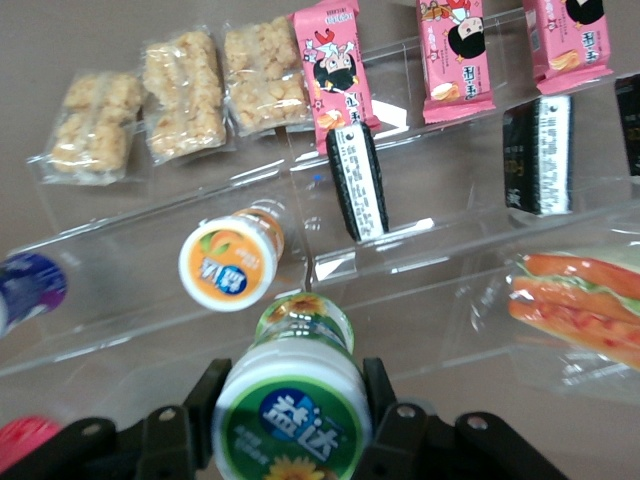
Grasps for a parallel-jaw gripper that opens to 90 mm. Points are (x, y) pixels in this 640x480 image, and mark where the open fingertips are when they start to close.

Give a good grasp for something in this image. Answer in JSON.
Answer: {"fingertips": [[319, 192], [392, 177]]}

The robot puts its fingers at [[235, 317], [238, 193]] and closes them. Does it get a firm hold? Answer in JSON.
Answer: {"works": true}

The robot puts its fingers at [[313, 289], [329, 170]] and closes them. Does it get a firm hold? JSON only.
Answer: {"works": false, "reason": "misses"}

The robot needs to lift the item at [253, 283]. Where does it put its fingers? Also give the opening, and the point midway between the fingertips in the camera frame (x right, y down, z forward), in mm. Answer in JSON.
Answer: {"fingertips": [[199, 211], [275, 300]], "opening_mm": 76, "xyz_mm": [-57, 11, 253]}

